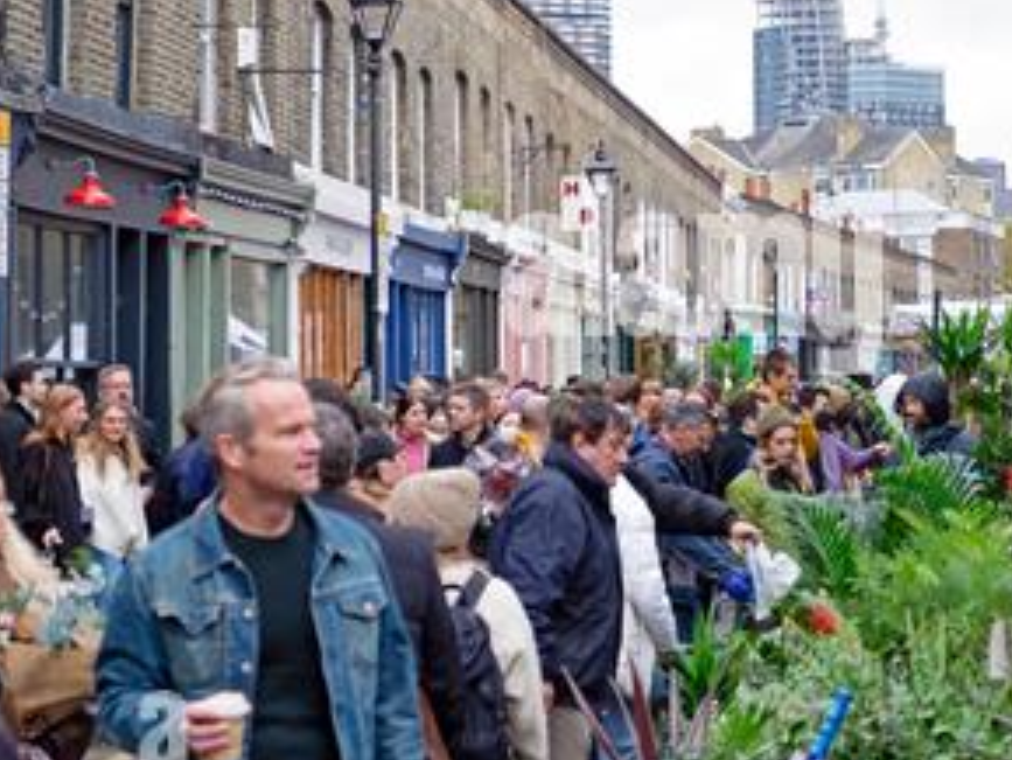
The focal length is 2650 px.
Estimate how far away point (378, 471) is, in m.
8.836
